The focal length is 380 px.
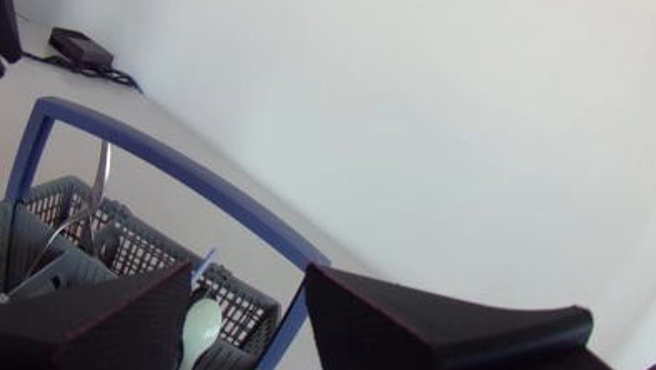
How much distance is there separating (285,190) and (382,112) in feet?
0.888

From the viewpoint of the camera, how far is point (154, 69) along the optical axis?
93.2cm

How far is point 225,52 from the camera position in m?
0.854

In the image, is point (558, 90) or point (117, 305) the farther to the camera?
point (558, 90)

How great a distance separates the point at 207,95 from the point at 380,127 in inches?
17.01

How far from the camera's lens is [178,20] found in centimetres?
89.4

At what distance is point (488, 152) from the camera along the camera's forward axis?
0.691 meters

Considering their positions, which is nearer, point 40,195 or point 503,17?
point 40,195

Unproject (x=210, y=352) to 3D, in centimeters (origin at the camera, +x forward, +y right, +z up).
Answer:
(24.9, -8.1, -12.4)

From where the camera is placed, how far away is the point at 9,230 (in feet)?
0.662

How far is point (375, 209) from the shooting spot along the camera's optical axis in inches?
30.40

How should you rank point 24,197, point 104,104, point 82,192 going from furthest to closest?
1. point 104,104
2. point 82,192
3. point 24,197

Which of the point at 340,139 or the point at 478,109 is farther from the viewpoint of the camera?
the point at 340,139

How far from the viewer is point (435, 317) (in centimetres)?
7.2

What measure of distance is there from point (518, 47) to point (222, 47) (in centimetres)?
67.5

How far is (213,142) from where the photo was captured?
0.883 m

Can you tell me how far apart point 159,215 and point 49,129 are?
339 mm

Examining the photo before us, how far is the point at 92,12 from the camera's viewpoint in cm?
101.8

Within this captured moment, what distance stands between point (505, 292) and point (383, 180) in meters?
0.347

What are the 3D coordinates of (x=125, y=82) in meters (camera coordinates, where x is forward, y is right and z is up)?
(0.928, -0.560, 0.291)

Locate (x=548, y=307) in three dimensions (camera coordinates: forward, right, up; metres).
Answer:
(0.659, 0.467, -0.248)

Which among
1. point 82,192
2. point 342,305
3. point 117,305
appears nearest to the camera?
point 117,305

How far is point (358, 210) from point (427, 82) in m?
0.294
